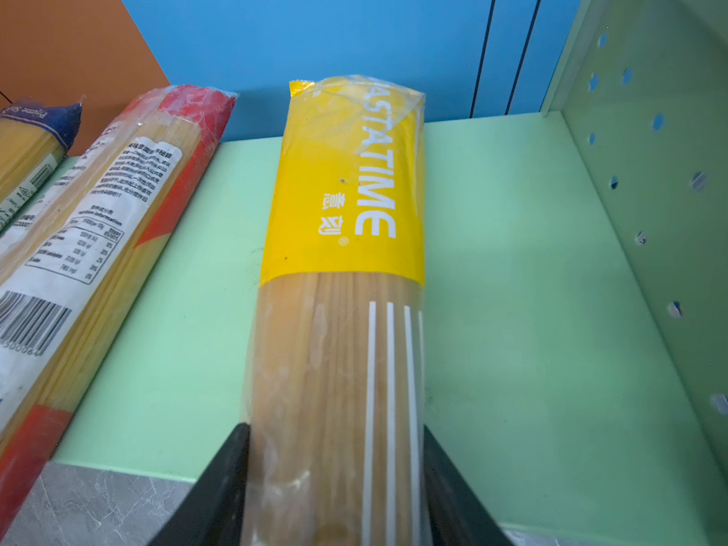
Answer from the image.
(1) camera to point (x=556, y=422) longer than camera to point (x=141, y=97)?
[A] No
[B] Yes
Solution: A
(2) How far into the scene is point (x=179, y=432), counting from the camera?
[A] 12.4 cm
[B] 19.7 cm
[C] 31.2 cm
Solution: A
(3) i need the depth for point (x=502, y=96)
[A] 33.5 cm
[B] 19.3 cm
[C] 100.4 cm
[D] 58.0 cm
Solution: A
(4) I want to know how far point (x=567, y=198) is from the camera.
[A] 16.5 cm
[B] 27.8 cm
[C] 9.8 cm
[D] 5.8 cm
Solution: A
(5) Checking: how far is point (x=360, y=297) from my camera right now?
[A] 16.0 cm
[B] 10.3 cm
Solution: B
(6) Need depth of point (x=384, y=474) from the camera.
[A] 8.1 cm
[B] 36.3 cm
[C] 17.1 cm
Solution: A
